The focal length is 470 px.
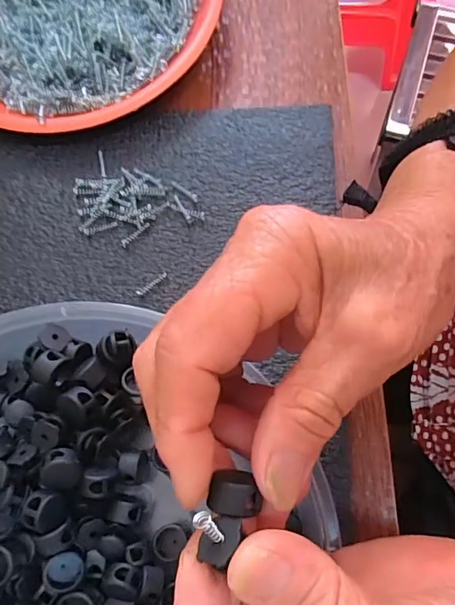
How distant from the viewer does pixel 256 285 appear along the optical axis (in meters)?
0.128

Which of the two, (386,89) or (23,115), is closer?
(23,115)

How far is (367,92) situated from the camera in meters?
0.965

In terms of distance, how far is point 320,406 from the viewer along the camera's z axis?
5.35 inches

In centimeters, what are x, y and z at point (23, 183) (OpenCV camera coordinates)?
(-11.9, -6.7, 30.7)

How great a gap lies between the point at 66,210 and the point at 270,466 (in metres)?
0.218

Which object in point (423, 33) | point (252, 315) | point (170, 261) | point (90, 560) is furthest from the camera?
point (423, 33)

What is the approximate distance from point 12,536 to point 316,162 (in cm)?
25.1

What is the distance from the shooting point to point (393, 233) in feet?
0.480

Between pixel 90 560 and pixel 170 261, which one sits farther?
pixel 170 261

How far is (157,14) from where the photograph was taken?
32.6 cm

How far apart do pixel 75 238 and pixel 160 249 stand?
0.050 m

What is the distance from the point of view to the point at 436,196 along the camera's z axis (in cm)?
17.2

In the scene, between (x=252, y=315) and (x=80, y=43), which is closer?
(x=252, y=315)

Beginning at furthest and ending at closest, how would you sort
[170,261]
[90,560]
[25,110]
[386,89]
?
[386,89] → [25,110] → [170,261] → [90,560]

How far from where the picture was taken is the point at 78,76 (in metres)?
0.315

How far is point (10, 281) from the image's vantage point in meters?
0.284

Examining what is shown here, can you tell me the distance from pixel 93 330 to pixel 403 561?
171mm

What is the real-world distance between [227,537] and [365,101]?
3.265 feet

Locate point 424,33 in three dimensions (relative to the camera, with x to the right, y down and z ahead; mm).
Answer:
(246, -322, 602)

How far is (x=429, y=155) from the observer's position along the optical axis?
19.0 cm

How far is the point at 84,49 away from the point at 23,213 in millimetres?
106

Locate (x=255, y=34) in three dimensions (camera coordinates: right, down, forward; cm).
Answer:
(2.2, -17.4, 33.9)
